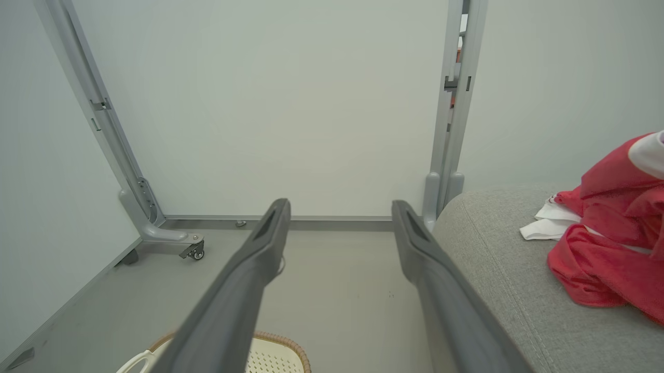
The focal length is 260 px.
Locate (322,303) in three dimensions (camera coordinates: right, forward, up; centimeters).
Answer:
(-2.3, 62.6, -29.0)

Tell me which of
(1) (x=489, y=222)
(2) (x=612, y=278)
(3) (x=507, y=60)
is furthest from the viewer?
(3) (x=507, y=60)

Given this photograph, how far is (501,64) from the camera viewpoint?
57.1cm

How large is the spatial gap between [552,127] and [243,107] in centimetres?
79.3

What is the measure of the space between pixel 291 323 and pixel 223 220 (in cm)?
47.9

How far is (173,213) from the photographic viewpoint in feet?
2.905

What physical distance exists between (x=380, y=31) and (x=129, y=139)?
30.73 inches

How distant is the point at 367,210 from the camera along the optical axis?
0.800m

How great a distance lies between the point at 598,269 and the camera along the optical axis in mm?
209

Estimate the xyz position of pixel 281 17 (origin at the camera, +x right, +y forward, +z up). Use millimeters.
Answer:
(-116, 574, 385)

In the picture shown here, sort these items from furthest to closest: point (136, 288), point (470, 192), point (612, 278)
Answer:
point (136, 288)
point (470, 192)
point (612, 278)

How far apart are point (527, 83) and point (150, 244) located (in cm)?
117.5

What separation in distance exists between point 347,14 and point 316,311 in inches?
27.13

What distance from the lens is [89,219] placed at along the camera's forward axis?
627 millimetres

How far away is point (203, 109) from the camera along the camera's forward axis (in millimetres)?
695

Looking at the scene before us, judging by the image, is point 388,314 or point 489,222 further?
point 388,314

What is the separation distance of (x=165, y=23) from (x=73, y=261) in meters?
0.621

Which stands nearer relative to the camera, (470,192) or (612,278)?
(612,278)

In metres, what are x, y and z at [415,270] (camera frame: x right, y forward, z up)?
(0.027, 0.083, -0.028)

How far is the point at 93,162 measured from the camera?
634 mm

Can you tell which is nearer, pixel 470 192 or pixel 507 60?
pixel 470 192

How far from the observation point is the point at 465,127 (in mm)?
647

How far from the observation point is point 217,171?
786mm
